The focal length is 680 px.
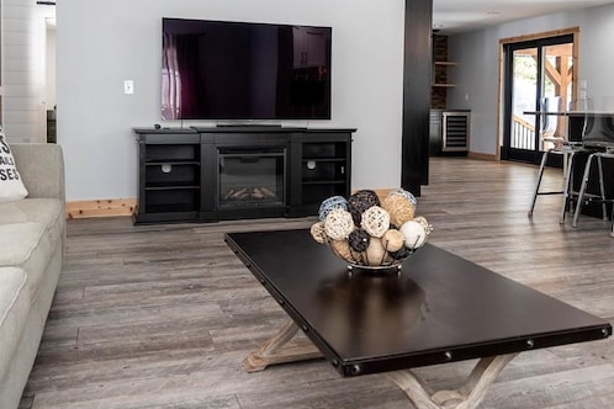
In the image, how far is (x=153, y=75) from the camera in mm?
5826

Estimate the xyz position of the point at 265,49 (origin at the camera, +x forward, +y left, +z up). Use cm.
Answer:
(591, 36, 135)

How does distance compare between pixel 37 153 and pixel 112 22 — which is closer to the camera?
pixel 37 153

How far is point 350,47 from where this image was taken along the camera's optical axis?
6399 mm

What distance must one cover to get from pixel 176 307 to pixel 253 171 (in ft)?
8.66

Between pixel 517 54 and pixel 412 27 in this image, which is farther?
pixel 517 54

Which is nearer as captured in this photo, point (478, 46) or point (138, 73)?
point (138, 73)

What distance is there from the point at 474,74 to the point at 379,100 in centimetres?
671

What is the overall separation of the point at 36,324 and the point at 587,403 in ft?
6.11

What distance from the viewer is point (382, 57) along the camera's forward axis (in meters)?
6.52

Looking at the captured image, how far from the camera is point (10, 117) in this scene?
323 inches

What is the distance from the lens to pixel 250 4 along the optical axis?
603cm

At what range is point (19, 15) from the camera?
8.25m

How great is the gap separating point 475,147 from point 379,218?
36.7 ft

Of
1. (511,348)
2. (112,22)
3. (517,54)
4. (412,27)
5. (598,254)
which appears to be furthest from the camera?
(517,54)

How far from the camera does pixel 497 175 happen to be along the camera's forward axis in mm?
9471

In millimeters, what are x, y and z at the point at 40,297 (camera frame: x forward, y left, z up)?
(2449, 942, -328)

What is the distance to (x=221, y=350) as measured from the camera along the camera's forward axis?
2741mm

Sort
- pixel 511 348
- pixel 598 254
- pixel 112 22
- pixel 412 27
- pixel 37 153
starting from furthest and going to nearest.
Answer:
1. pixel 412 27
2. pixel 112 22
3. pixel 598 254
4. pixel 37 153
5. pixel 511 348

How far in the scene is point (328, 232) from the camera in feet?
6.80

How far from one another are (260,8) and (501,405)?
15.3 feet

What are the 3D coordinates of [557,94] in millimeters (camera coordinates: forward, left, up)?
(10820, -4075, 1792)

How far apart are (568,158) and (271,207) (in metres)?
2.72
